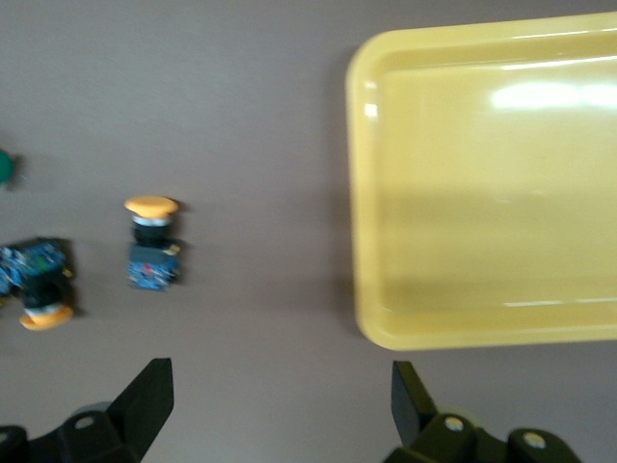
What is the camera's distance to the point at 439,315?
349mm

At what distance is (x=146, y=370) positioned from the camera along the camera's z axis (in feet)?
0.444

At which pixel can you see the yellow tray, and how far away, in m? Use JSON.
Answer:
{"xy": [481, 184], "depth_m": 0.326}

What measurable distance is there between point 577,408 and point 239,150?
420 mm

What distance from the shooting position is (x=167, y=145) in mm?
328

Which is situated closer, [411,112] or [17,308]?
[411,112]

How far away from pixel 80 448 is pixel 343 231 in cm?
26.7

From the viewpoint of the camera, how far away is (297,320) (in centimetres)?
36.3

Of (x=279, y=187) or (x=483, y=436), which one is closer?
(x=483, y=436)

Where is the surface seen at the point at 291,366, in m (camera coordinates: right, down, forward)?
(-0.019, 0.134, 0.375)

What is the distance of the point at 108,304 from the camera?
36.7 centimetres

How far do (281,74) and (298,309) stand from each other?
0.695ft

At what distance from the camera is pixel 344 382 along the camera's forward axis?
0.377 meters

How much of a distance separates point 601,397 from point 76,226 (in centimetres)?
54.1

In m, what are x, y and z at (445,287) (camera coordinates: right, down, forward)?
(0.127, 0.052, 0.350)

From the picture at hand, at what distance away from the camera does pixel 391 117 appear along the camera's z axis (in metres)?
0.315

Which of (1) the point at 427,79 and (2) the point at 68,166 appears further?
(2) the point at 68,166

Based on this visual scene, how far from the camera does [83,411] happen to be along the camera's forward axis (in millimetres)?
398
